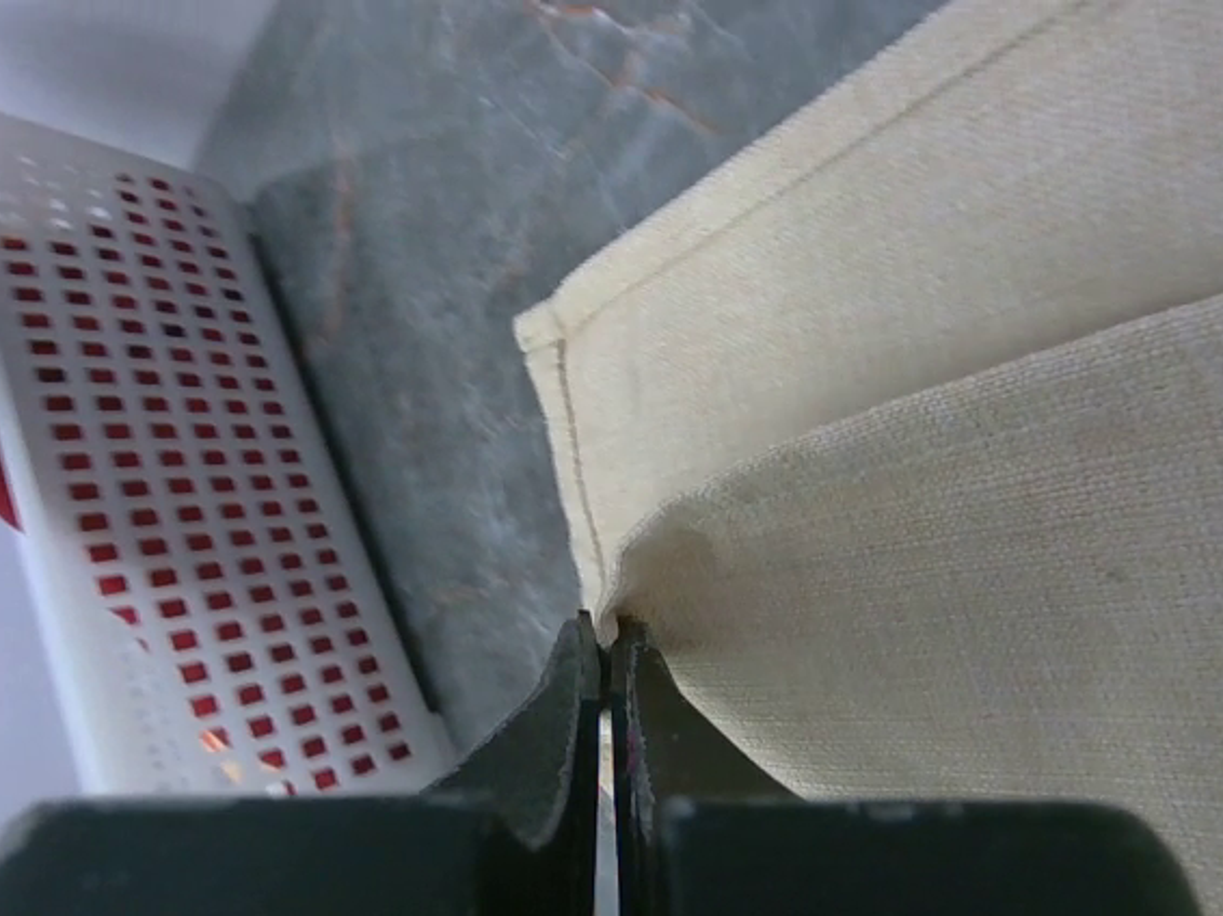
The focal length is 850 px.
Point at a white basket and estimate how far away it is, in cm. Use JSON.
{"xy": [225, 649], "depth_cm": 25.3}
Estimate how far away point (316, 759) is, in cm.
25.8
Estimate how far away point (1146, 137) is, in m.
0.10
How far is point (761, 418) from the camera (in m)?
0.15
